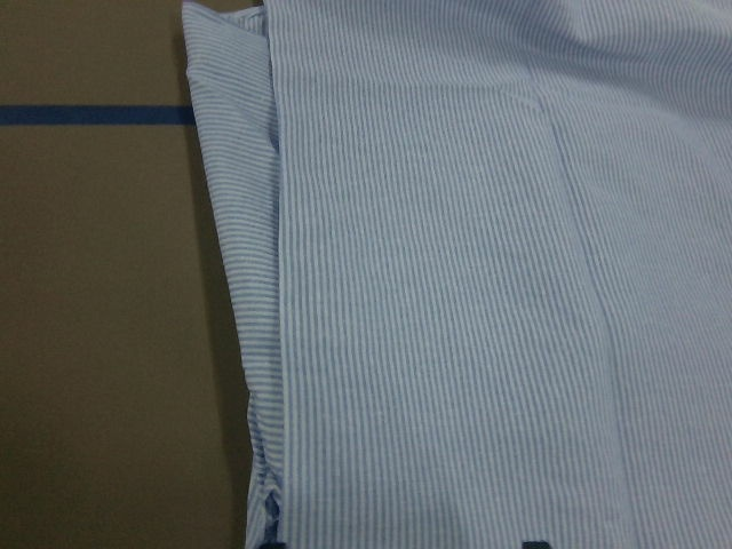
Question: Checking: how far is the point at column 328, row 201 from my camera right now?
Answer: 21.9 centimeters

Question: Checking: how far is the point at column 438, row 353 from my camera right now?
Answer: 20.4 centimeters

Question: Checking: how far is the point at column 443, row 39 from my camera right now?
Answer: 26.1 centimeters

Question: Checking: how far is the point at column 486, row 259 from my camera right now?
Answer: 22.3 centimeters

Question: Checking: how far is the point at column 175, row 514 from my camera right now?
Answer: 17.7 centimeters

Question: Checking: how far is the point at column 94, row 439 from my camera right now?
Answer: 18.1 centimeters

